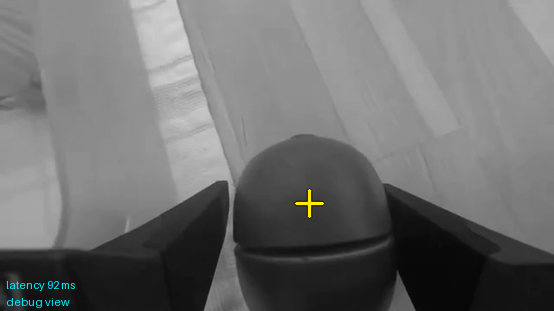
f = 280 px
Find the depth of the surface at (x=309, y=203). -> From where the picture was taken, the surface at (x=309, y=203) is about 8.1 centimetres away.
